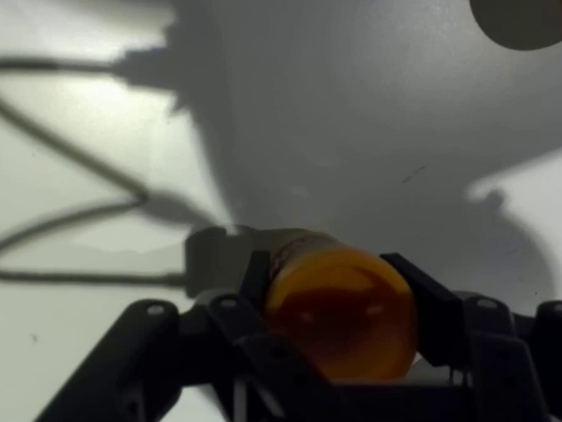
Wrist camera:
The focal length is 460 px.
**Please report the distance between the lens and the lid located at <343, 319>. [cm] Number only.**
14.7

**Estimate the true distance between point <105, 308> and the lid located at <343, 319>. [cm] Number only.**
11.0

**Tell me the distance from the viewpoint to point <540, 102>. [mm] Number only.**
202

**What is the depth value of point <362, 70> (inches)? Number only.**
7.3

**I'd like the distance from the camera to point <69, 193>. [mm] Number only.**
182

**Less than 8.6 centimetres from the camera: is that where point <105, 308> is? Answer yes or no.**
No

